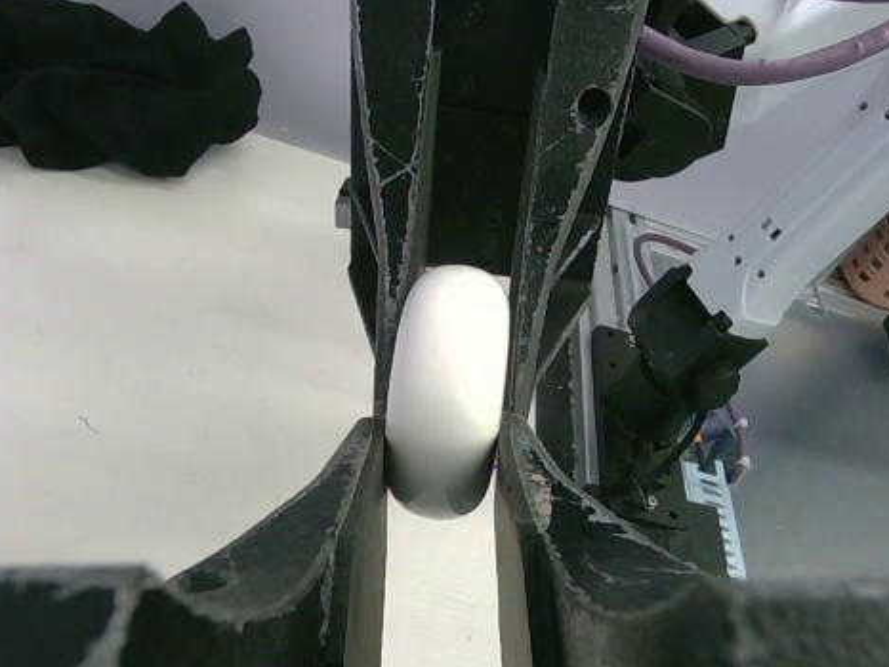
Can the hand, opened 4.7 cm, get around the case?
yes

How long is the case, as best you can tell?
4.6 cm

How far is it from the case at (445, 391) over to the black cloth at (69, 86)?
57.5 cm

